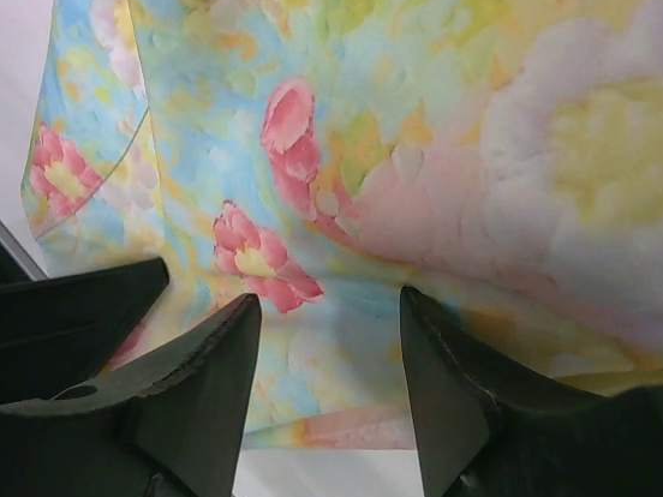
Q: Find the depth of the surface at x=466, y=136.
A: Close to 10.2cm.
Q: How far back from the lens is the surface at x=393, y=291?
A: The surface at x=393, y=291 sits about 14.1cm away.
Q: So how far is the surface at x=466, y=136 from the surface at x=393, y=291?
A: 5.5cm
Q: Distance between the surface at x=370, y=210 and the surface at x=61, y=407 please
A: ~8.3cm
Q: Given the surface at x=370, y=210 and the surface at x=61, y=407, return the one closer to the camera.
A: The nearer one is the surface at x=61, y=407.
